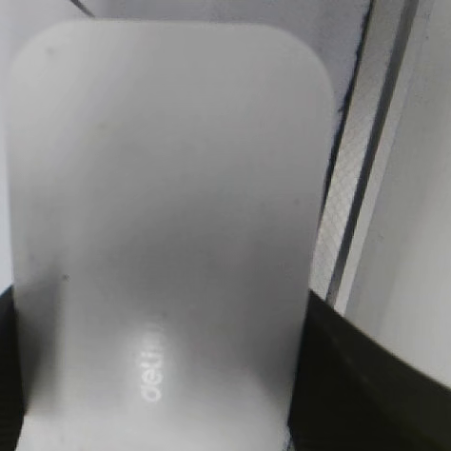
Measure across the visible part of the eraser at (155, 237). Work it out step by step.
Physical size ≈ 6.0 cm
Opposite edges: (11, 237), (314, 237)
Size in pixels = 314 − 11 = 303 px
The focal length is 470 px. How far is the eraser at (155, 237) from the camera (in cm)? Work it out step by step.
Distance = focal length × physical size / size in pixels = 470 × 6.0 / 303 = 9.3 cm
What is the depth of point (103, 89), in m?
0.085
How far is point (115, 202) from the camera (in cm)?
8.9
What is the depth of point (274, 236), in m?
0.091
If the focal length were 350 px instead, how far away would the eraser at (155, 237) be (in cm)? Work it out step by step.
Distance = focal length × physical size / size in pixels = 350 × 6.0 / 303 = 6.9 cm
